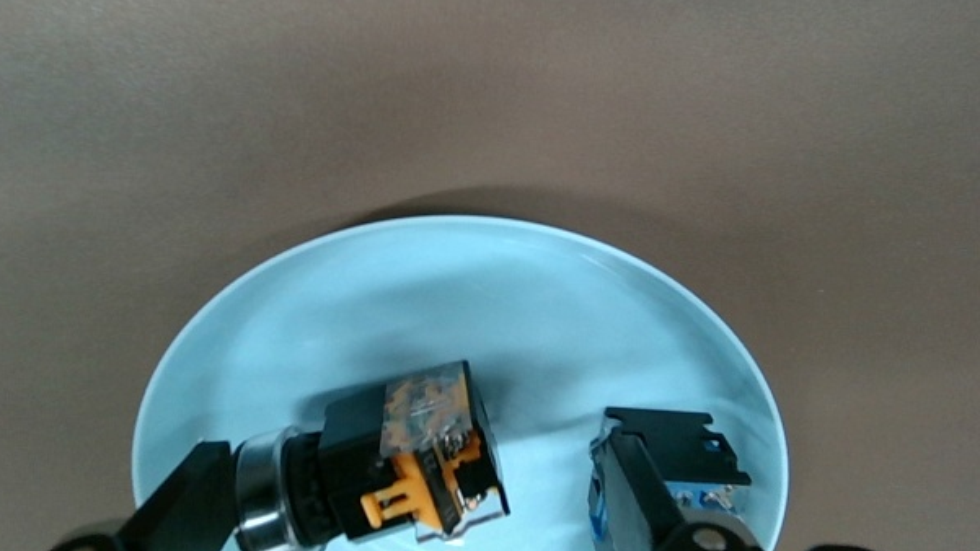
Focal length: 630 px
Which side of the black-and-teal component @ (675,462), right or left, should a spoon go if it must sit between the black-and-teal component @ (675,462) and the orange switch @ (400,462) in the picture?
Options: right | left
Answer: left
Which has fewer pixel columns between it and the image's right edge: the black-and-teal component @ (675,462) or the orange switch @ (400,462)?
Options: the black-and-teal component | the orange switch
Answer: the black-and-teal component
